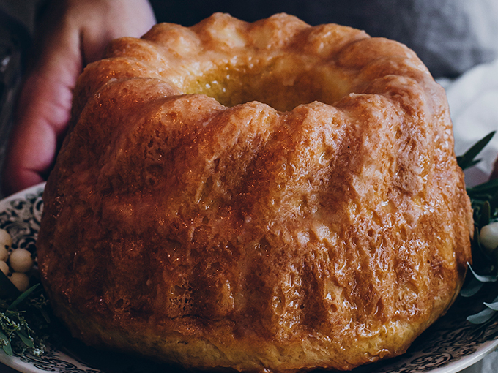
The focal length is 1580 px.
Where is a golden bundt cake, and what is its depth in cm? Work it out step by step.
Pixel: (255, 200)
Opposite edges: (44, 206), (465, 191)
Apparent span = sqrt((465 - 44)^2 + (206 - 191)^2) = 421 px
True span: about 18.8 cm
Depth = focal length * true span / apparent span = 1580 * 18.8 / 421 = 70.6 cm
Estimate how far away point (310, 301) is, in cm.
68.5
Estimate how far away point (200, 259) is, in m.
0.686
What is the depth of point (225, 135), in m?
0.702
